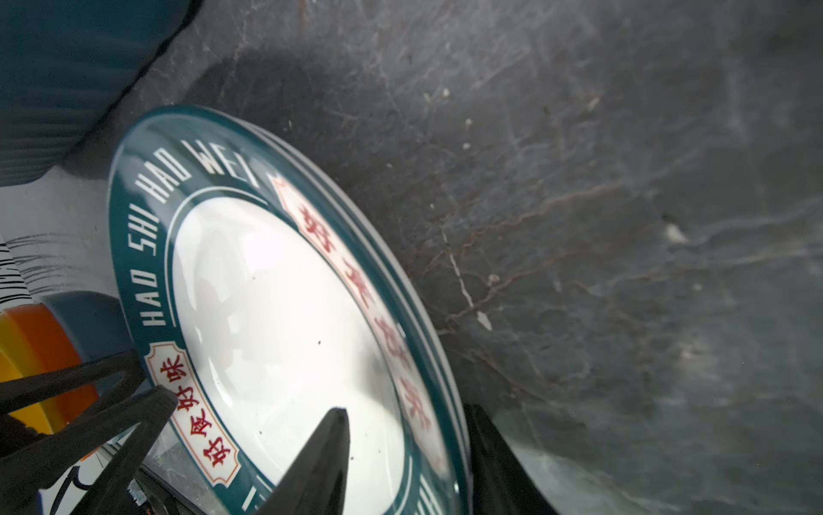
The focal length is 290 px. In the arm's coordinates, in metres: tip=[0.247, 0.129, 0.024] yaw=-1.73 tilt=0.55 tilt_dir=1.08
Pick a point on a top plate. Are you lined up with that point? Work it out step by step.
Top plate: at (278, 320)
Spot straight below the gripper: (401, 416)
Gap right in the image ≈ -0.061 m
Gap up in the image ≈ 0.015 m
Image right, in the arm's axes = (cos(yaw), sin(yaw)) = (cos(-1.73), sin(-1.73)) = (-0.159, -0.987)
Image up, in the arm's axes = (-sin(yaw), cos(yaw)) = (0.987, -0.159)
Move = gap right × image right + gap up × image up = -0.061 × (-0.159, -0.987) + 0.015 × (0.987, -0.159) = (0.025, 0.058) m
Target = tip + move = (0.247, 0.129) + (0.025, 0.058) = (0.272, 0.187) m
Distance to move = √(0.025² + 0.058²) = 0.063 m
Lined up (within 0.02 m)? 0.063 ≥ 0.02, so no
